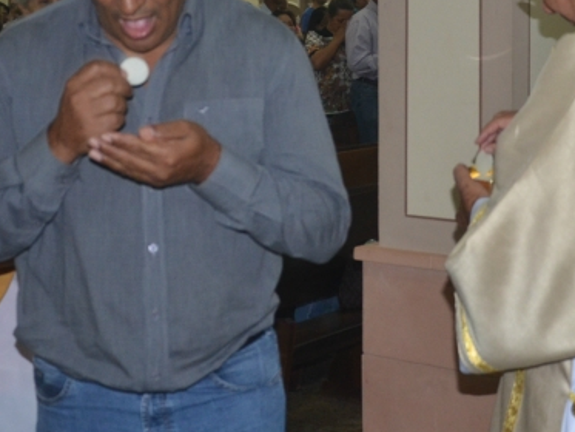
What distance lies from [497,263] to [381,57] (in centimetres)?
133

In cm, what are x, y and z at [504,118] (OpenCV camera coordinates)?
(40, -18, 227)

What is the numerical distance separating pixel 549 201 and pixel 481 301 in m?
0.19

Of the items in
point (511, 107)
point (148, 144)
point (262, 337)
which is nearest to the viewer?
point (148, 144)

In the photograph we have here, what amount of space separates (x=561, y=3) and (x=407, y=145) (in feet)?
3.36

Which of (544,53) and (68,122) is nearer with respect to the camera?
(68,122)

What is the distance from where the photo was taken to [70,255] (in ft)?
6.01

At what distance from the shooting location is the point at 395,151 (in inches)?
126

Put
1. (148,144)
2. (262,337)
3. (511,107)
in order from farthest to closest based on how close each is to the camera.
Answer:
(511,107) → (262,337) → (148,144)

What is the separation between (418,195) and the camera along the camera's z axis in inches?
125

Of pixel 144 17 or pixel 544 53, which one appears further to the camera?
pixel 544 53

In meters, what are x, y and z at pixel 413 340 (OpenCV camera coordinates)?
(0.32, 0.32, 3.22)

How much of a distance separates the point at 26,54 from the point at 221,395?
592 millimetres

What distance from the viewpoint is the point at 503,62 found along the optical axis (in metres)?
2.96

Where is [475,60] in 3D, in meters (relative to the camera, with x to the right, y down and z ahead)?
(0.46, -0.38, 3.02)

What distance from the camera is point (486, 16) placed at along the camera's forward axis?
2973mm

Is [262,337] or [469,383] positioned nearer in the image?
[262,337]

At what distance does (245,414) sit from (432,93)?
145 cm

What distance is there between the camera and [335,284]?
501 cm

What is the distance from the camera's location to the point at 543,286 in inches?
75.9

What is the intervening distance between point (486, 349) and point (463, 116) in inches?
45.9

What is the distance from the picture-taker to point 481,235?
1.96m

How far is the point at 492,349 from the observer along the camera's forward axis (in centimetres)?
199
